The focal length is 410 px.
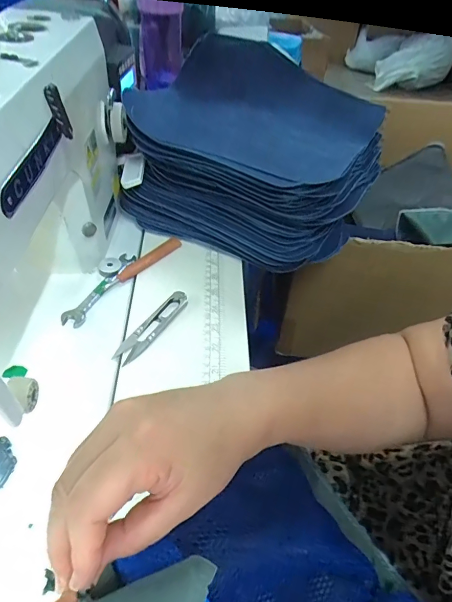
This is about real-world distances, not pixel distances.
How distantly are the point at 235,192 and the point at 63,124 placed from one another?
0.686 feet

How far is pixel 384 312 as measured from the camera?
62.1cm

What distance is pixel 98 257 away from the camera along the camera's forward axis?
48.3 cm

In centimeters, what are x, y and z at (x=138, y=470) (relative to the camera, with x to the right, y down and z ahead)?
(-3.8, 7.4, 17.8)

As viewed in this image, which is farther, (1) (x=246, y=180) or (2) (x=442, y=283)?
(2) (x=442, y=283)

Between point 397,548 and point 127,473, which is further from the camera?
point 397,548

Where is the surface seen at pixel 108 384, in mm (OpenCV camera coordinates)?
(-106, 75, 370)

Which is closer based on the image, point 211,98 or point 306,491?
point 306,491

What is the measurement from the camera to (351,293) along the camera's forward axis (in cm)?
61.1

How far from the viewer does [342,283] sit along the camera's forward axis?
1.964ft

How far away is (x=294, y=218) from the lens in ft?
1.491

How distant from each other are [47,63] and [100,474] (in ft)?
0.993

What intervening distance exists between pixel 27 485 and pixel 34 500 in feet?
0.040

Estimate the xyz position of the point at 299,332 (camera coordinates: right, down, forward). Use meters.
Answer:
(0.124, 0.054, 0.687)

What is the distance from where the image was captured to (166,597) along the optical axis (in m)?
0.191

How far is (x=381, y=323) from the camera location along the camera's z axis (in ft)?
2.098

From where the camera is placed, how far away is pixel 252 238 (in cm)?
48.1

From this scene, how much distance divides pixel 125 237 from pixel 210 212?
0.117m

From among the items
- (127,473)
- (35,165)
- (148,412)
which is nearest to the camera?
(127,473)

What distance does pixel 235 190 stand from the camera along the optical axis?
46.9 centimetres

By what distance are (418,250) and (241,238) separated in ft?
0.787

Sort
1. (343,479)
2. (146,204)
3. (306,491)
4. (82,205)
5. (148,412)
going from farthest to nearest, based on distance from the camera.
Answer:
(146,204), (343,479), (82,205), (306,491), (148,412)

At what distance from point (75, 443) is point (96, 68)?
38.3 cm
